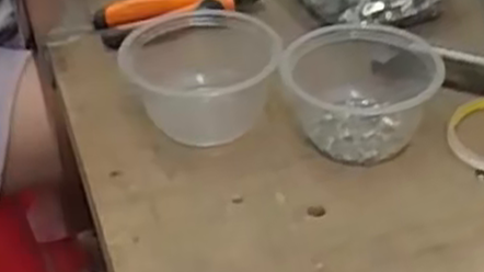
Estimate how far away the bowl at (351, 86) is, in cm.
63.6
